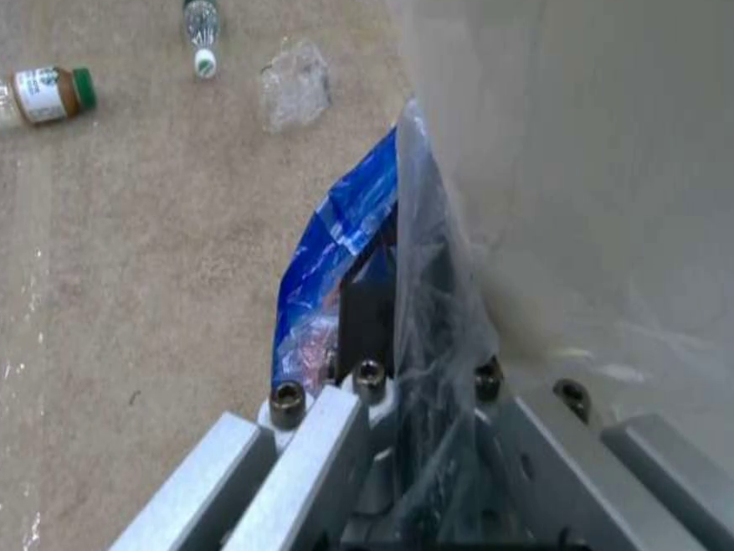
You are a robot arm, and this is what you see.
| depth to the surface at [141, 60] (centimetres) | 67.9 |
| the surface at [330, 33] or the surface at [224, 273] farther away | surface at [330, 33] |
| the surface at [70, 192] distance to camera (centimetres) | 54.6 |
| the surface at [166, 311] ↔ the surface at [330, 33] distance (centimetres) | 51.8 |
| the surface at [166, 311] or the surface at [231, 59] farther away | surface at [231, 59] |
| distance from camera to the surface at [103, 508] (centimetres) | 39.2 |
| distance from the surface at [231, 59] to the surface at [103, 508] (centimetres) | 56.1 |
